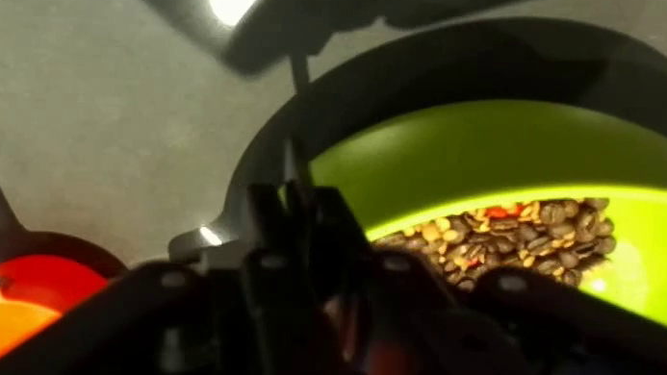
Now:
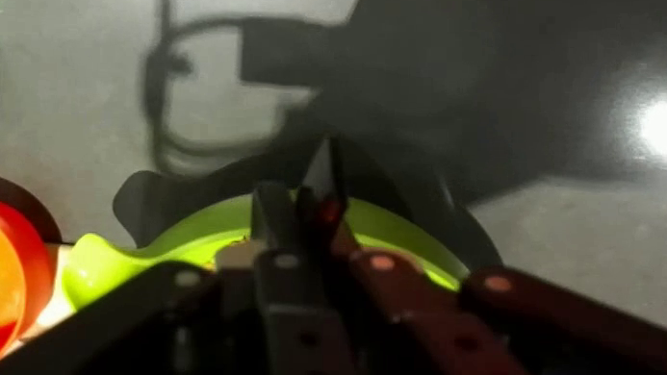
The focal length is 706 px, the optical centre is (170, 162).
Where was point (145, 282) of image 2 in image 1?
on the gripper
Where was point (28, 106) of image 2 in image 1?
[28, 151]
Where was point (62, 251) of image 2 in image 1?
hidden
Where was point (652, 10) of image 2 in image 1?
out of view
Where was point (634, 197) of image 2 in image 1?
out of view
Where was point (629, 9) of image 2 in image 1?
out of view
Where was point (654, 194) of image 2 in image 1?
out of view
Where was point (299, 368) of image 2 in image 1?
on the gripper
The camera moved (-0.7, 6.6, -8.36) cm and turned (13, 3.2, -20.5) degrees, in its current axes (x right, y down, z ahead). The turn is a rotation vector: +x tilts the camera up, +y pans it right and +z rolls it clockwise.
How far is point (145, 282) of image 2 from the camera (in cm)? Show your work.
Match in image 1: it moves with the camera, so can't triangulate
Depth ≈ 11.9 cm
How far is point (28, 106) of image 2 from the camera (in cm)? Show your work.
Match in image 1: (28, 151)
Lens distortion: small
Corrected for the turn = (28, 151) rotated by (-13, -3.2, 20.5) degrees = (-31, 253)
Parallax in y = 253 - 106 = 147 px
Pixels from centre = 253 - 162 = 91 px
Depth = (focal length × move down - pixels from centre × move ahead) / parallax = (706 × 6.6 - 91 × (-8.36)) / 147 = (4659.6 - (-760.76)) / 147 = 5420.36 / 147 = 36.9 cm
